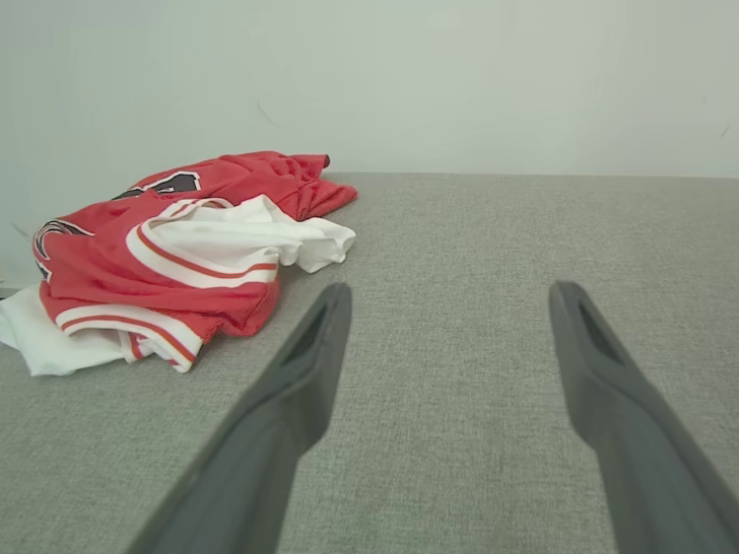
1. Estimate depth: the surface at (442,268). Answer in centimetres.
32.2 cm
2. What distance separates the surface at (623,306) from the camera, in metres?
0.264 m
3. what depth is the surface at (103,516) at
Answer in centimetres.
22.2 cm
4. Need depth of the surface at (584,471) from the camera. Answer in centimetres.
19.6 cm
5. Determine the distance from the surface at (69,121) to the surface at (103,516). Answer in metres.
0.681 m
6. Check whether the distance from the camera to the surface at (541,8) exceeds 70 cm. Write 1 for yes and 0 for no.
0
